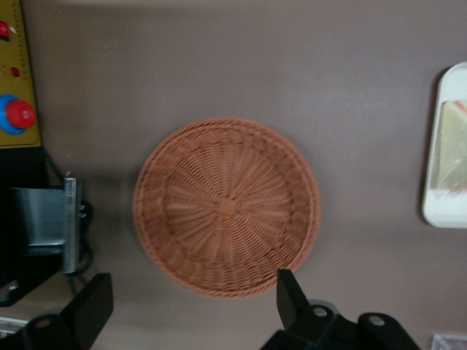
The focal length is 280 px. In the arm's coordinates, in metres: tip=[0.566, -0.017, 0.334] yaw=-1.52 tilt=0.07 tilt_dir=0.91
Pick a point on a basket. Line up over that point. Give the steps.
Basket: pixel (228, 205)
Where the gripper would land: (237, 186)
Gap right in the picture ≈ -0.017 m
Gap up in the picture ≈ -0.033 m
Picture right, in the arm's axes = (cos(yaw), sin(yaw)) = (cos(-1.52), sin(-1.52)) = (0.051, -0.999)
Picture up, in the arm's axes = (-sin(yaw), cos(yaw)) = (0.999, 0.051)
Move = gap right × picture right + gap up × picture up = -0.017 × (0.051, -0.999) + (-0.033) × (0.999, 0.051) = (-0.034, 0.015) m
Target = tip + move = (0.566, -0.017) + (-0.034, 0.015) = (0.532, -0.002) m
Length of the move = √((-0.034)² + 0.015²) = 0.037 m
Lined up already (within 0.02 m)? 0.037 ≥ 0.02, so no
